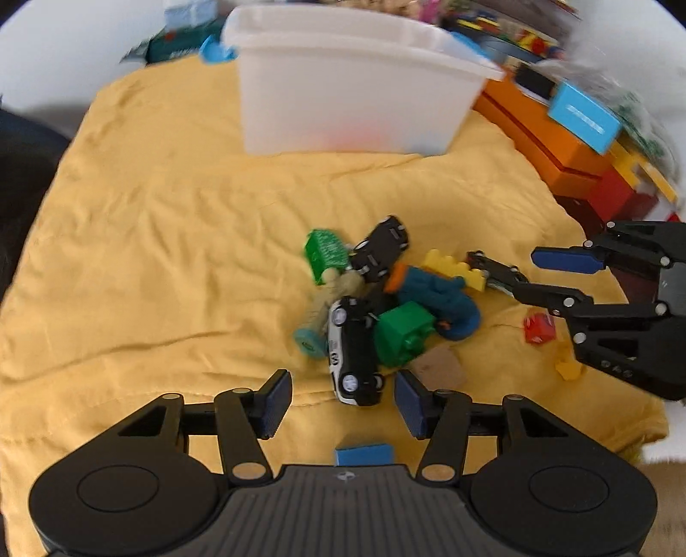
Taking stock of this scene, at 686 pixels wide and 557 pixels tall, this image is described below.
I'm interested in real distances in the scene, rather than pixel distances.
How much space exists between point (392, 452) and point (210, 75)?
1.694 ft

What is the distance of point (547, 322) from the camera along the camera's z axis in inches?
8.79

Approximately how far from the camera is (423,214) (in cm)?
28.2

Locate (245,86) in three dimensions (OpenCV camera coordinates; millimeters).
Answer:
(-85, -190, 222)

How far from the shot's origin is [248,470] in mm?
59

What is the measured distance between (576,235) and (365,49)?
318 mm

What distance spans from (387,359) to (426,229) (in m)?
0.139

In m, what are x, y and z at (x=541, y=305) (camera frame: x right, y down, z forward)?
(0.133, 0.000, 0.186)

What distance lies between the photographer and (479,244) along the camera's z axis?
276 millimetres

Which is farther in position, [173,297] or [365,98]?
[365,98]

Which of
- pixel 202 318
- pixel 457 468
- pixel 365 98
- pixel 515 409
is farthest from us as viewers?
pixel 365 98

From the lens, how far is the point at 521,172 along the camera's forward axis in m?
0.356

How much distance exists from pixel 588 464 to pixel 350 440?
0.141m

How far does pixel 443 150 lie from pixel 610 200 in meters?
0.318

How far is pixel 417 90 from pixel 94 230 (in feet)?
1.068

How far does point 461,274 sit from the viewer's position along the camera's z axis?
0.740ft

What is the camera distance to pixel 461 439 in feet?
0.232

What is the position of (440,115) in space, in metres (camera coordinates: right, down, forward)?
(0.104, -0.204, 0.288)

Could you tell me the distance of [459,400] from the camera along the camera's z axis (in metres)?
0.095

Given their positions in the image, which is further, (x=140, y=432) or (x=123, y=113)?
(x=123, y=113)

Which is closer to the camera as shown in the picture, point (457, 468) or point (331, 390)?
point (457, 468)

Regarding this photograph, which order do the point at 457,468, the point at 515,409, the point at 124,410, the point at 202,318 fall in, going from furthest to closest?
the point at 202,318 → the point at 124,410 → the point at 515,409 → the point at 457,468

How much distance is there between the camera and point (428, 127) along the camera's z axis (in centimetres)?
30.3
